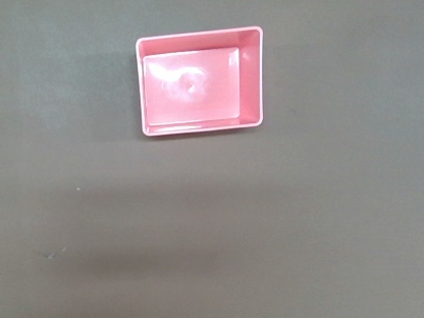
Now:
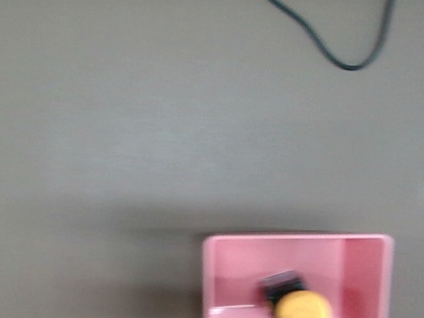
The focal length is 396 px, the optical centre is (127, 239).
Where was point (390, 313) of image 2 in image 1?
[275, 103]
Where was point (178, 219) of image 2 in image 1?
[114, 43]
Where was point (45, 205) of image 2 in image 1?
[8, 41]
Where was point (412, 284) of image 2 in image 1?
[289, 79]
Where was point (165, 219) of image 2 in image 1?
[104, 44]
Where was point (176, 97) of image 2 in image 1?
out of view
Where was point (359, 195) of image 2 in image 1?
[247, 10]
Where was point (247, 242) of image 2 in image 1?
[167, 56]
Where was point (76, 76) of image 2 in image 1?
out of view
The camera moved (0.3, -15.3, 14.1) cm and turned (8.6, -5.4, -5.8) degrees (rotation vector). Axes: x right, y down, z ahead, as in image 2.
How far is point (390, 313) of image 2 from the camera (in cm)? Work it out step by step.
Same point in image 1: (275, 103)
Lens distortion: small
With the camera's turn undone = (275, 103) rotated by (-8.6, 5.4, 5.8) degrees = (323, 180)
Parallax in y = 180 − 313 = -133 px
Pixels from centre = 180 − 239 = -59 px
Depth = (focal length × move down − pixels from centre × move ahead) / parallax = (396 × (-15.3) − (-59) × 14.1) / (-133) = (-6058.8 − (-831.9)) / (-133) = -5226.9 / (-133) = 39.3 cm
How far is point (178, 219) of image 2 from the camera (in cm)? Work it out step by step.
Same point in image 1: (114, 43)
Lens distortion: small
With the camera's turn undone = (114, 43) rotated by (-8.6, 5.4, 5.8) degrees = (167, 113)
Parallax in y = 113 − 219 = -106 px
Pixels from centre = 113 − 239 = -126 px
Depth = (focal length × move down − pixels from centre × move ahead) / parallax = (396 × (-15.3) − (-126) × 14.1) / (-106) = (-6058.8 − (-1776.6)) / (-106) = -4282.2 / (-106) = 40.4 cm
